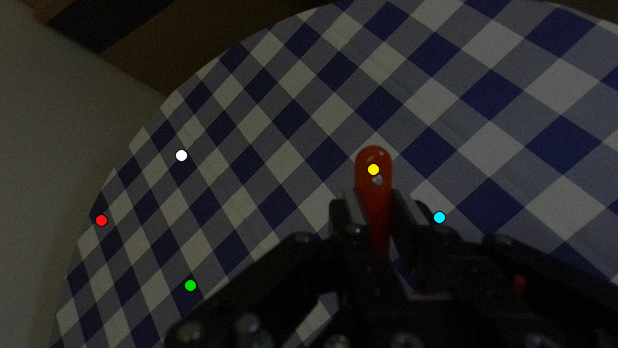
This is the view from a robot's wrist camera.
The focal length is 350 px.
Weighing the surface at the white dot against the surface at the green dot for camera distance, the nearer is the surface at the green dot.
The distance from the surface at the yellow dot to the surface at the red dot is 58 cm.
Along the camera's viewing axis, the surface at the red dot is 59 cm out.
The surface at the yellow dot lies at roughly 17 cm from the camera.
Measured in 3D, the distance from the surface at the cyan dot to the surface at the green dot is 33 cm.
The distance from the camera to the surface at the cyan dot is 36 cm.
